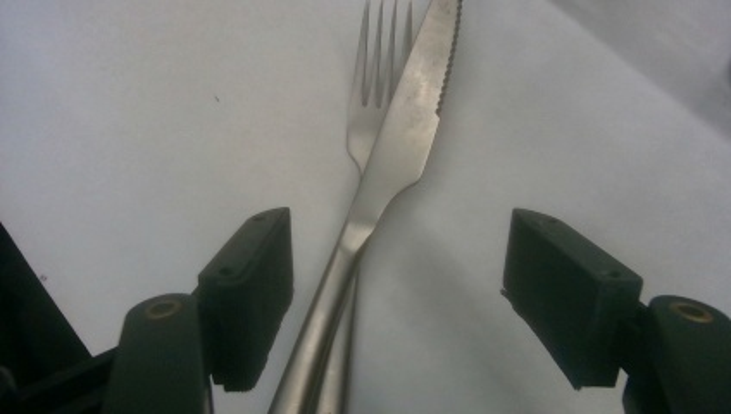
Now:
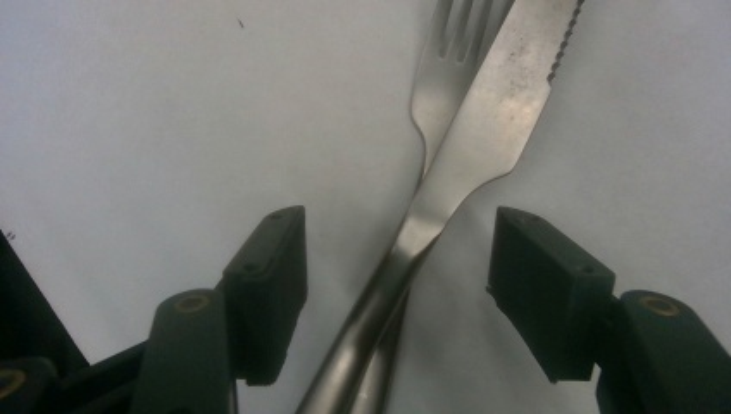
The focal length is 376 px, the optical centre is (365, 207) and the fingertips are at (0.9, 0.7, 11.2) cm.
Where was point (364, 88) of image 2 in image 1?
[311, 135]
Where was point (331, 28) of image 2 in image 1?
[284, 95]
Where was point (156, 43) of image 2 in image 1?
[152, 118]
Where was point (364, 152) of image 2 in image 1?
[315, 181]
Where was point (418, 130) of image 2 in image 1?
[354, 160]
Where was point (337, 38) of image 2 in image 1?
[288, 101]
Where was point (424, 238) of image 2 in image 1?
[361, 237]
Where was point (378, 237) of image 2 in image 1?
[329, 242]
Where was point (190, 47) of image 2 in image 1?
[179, 119]
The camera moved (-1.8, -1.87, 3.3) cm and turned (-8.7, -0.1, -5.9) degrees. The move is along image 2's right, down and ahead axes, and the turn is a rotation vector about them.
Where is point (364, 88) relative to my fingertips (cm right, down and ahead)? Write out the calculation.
In image 1: (311, 135)
Lens distortion: small
Corrected for the turn = (311, 135) rotated by (8.7, 0.1, 5.9) degrees = (320, 68)
Shift in x = 320 - 364 = -44 px
Pixels from centre = 320 - 365 = -45 px
Depth = (focal length * move right - pixels from centre * move ahead) / shift = (376 * (-1.8) - (-45) * 3.3) / (-44) = (-676.8 - (-148.5)) / (-44) = -528.3 / (-44) = 12.0 cm
Right of the camera = (x - centre x) * depth / focal length = (364 - 365) * 12.0 / 376 = 0.0 cm
Down from the camera = (y - centre y) * depth / focal length = (88 - 207) * 12.0 / 376 = -3.8 cm
From the fingertips = (right, down, depth) - fingertips = (0.0, -3.8, 12.0) - (0.9, 0.7, 11.2) = (-0.9, -4.5, 0.8) cm
Between the fingers? no
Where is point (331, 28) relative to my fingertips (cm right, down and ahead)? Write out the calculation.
In image 1: (284, 95)
Lens distortion: small
Corrected for the turn = (284, 95) rotated by (8.7, 0.1, 5.9) degrees = (295, 21)
Shift in x = 295 - 331 = -36 px
Pixels from centre = 295 - 365 = -70 px
Depth = (focal length * move right - pixels from centre * move ahead) / shift = (376 * (-1.8) - (-70) * 3.3) / (-36) = (-676.8 - (-231)) / (-36) = -445.8 / (-36) = 12.4 cm
Right of the camera = (x - centre x) * depth / focal length = (331 - 365) * 12.4 / 376 = -1.1 cm
Down from the camera = (y - centre y) * depth / focal length = (28 - 207) * 12.4 / 376 = -5.9 cm
From the fingertips = (right, down, depth) - fingertips = (-1.1, -5.9, 12.4) - (0.9, 0.7, 11.2) = (-2.0, -6.6, 1.2) cm
Between the fingers? no
